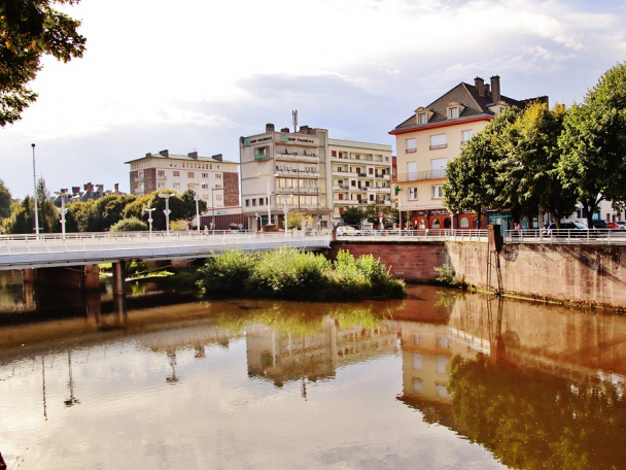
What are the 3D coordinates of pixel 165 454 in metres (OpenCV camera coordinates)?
(-3.45, 5.11, 12.34)

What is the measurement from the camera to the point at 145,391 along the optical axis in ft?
55.5

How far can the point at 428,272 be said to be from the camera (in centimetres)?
3952

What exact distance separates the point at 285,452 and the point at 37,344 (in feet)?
54.0

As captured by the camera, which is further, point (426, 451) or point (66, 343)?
point (66, 343)

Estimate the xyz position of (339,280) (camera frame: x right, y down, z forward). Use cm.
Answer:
(169, 295, 3375)

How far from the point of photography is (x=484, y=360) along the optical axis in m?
19.9

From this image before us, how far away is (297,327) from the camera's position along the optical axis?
26417 millimetres

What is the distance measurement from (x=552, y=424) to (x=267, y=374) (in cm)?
935

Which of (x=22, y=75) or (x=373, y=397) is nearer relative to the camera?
(x=22, y=75)

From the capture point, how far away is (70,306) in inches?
1349

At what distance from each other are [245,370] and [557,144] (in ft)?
72.5

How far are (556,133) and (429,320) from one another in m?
13.9

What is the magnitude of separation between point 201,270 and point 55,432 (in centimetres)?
2538

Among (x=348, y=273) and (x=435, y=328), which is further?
(x=348, y=273)

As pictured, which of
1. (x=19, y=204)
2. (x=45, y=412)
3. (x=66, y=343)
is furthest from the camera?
(x=19, y=204)

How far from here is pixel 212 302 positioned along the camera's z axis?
34.3 m

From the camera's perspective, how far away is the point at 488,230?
33.5m

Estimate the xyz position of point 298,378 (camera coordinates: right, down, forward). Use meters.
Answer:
(-0.51, 4.93, 18.05)

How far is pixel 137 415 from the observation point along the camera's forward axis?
14800 mm

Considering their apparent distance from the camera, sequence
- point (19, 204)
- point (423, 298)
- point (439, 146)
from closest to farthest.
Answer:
point (423, 298) < point (439, 146) < point (19, 204)

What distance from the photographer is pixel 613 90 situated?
84.6 ft

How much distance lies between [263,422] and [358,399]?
322 cm
